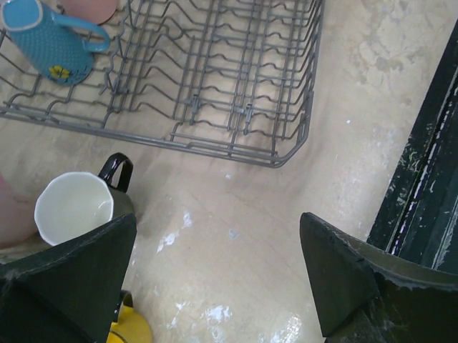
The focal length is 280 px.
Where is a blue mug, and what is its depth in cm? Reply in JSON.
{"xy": [45, 40], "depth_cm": 35.3}
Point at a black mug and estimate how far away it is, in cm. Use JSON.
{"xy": [75, 206], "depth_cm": 35.3}
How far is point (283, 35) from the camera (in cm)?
46.7
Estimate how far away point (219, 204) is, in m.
0.41
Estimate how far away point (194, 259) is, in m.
0.40
